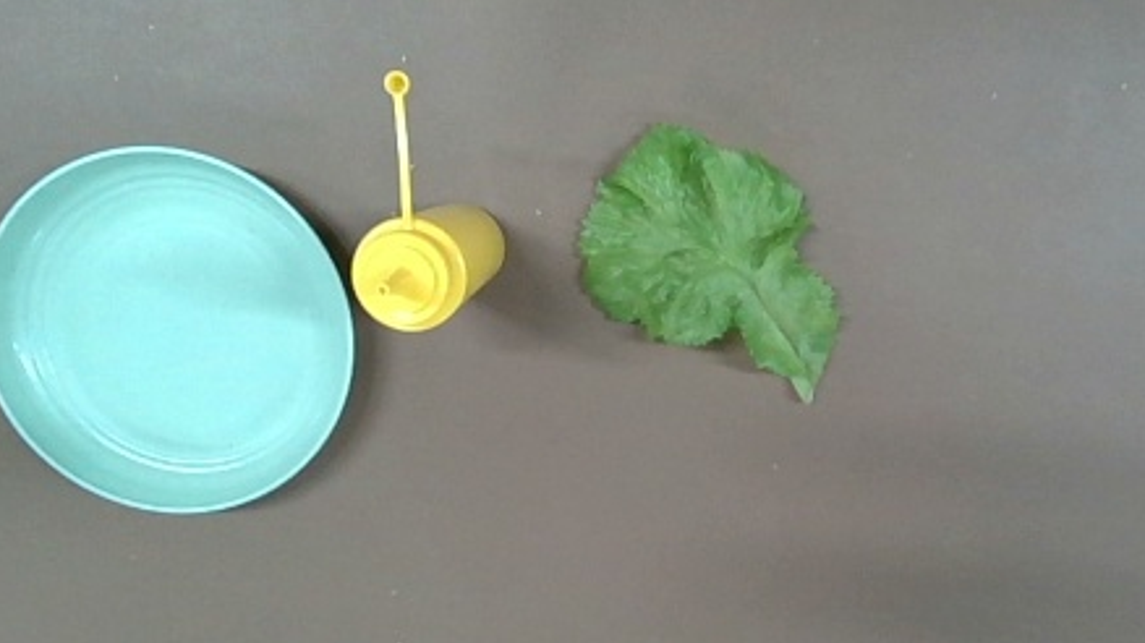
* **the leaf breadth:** 14 centimeters
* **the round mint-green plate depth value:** 55 centimeters
